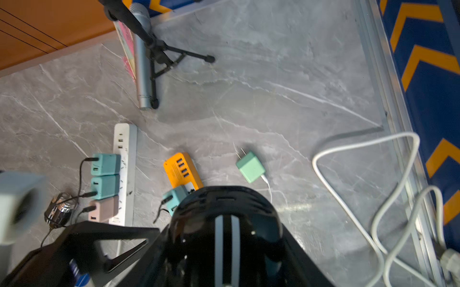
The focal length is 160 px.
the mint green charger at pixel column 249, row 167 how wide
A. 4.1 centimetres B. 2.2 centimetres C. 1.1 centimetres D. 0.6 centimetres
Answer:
A
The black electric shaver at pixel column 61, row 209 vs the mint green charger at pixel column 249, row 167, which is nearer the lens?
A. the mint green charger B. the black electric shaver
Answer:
A
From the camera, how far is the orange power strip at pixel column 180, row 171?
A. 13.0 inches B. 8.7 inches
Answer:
A
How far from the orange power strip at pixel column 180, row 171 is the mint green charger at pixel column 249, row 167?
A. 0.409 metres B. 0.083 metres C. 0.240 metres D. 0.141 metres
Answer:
D
